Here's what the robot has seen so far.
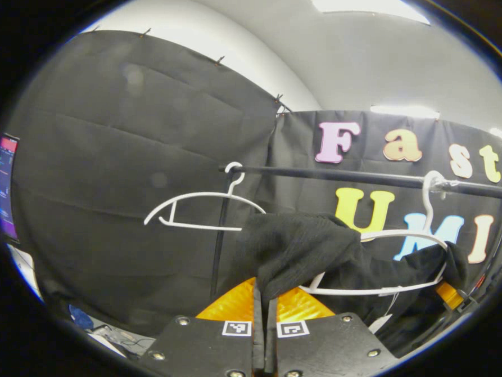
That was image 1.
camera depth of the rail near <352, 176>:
263 mm
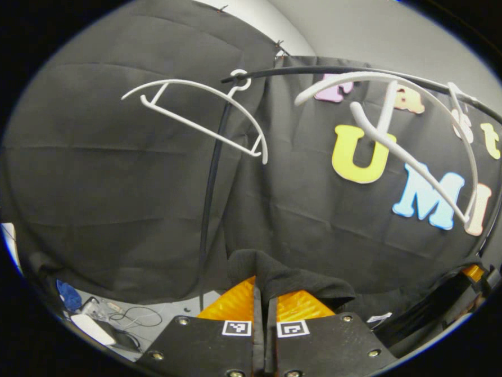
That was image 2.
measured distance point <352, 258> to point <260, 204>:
602 mm
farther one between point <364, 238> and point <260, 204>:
point <260, 204>
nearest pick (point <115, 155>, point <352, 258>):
point <115, 155>
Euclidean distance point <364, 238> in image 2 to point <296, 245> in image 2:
355 mm
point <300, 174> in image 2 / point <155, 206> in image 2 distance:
740 mm
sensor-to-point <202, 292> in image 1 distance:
921 mm
